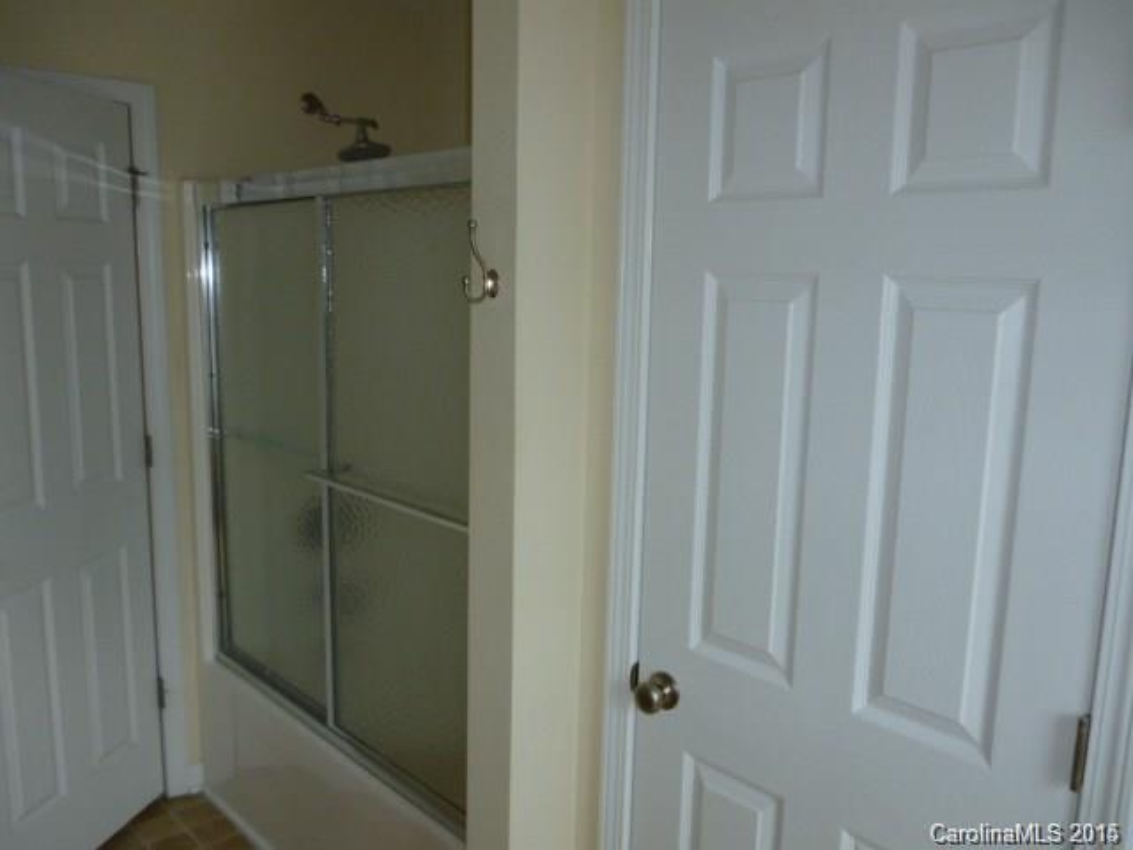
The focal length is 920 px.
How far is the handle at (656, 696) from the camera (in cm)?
155.0
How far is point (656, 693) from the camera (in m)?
1.518
